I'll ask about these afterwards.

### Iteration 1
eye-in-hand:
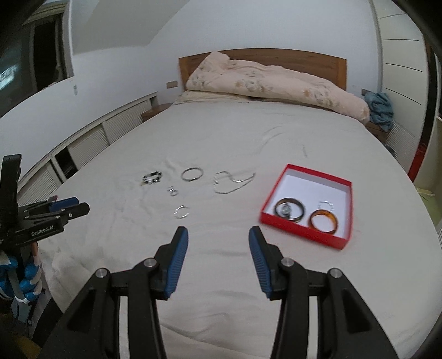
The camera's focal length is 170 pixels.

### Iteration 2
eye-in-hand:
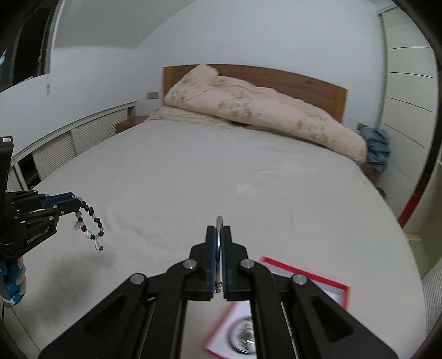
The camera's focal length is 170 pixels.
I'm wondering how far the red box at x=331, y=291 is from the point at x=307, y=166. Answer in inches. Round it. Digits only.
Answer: 24
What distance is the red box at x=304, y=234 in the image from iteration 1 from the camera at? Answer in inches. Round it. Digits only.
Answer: 12
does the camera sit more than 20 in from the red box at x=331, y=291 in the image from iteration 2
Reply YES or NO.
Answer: NO
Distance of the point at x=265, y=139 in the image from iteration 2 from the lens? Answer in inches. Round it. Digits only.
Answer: 39
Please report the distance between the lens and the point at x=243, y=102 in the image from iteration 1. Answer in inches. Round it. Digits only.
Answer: 50
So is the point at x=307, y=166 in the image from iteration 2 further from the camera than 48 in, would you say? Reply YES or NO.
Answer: NO
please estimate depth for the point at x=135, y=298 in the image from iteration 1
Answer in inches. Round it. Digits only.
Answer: 2
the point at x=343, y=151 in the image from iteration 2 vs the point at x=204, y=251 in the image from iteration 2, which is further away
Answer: point at x=343, y=151 in the image from iteration 2
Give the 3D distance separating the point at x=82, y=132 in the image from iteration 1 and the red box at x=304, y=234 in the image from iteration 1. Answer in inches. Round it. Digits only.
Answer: 68
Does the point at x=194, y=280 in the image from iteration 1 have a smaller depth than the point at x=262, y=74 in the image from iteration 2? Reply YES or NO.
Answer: YES
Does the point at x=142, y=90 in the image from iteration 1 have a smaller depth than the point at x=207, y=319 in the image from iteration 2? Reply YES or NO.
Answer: NO
